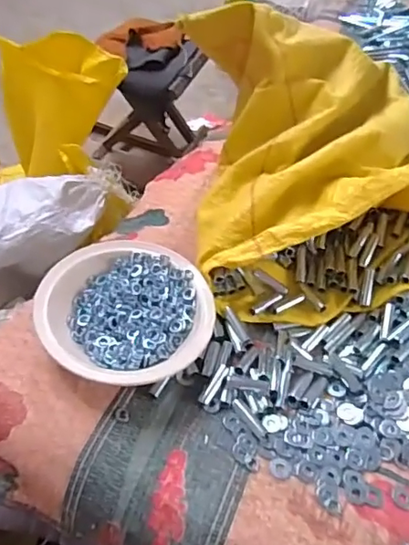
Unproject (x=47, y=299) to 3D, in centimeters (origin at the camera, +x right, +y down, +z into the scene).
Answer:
(-15.6, 2.7, 52.0)

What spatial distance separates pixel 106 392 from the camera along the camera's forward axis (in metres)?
0.503

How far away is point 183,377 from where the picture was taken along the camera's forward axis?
53.0cm

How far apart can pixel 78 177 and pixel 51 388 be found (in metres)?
0.488

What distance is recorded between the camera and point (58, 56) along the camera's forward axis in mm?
1199

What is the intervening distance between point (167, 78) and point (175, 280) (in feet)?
2.761

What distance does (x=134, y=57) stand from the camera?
1.307 metres

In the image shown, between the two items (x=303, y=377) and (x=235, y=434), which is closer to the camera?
(x=235, y=434)

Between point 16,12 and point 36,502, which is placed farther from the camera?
point 16,12

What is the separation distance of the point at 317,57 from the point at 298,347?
34.0 centimetres

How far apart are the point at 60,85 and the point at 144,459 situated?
921 millimetres

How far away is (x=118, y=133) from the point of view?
4.773ft

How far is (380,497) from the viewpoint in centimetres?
48.0

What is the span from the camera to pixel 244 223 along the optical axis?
577 mm

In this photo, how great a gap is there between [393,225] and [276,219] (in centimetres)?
14.5

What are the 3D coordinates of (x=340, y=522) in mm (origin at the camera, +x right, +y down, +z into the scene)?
(113, 211, 460)

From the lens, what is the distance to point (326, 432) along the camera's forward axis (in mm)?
513

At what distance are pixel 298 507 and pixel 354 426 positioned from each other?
10.1 centimetres

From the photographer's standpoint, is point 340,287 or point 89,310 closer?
point 89,310

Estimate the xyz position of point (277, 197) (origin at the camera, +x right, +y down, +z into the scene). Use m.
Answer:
(0.080, -0.083, 0.592)

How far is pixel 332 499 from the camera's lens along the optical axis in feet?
1.545

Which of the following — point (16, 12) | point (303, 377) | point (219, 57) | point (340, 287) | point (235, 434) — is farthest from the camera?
point (16, 12)

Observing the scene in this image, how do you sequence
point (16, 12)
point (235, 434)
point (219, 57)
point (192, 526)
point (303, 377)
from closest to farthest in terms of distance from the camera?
point (192, 526) < point (235, 434) < point (303, 377) < point (219, 57) < point (16, 12)
